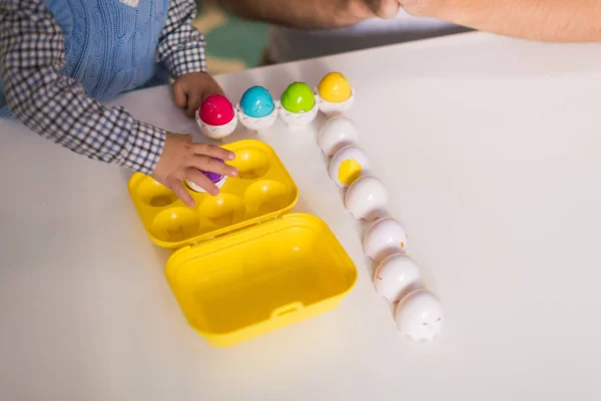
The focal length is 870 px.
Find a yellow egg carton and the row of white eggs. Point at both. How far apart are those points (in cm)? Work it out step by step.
Yellow egg carton: at (245, 251), depth ≈ 89.6 cm
Row of white eggs: at (380, 232), depth ≈ 89.7 cm
Offset across the image ≈ 13.9 cm
Depth offset = 89.7 - 89.6 = 0.1 cm
Distance = √(offset across the image² + depth offset²) = √(13.9² + 0.1²) = 13.9 cm
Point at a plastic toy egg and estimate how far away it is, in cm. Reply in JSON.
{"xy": [420, 315], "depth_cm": 83.7}
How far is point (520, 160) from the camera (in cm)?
101.5
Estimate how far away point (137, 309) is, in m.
0.85
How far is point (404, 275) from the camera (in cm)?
86.5
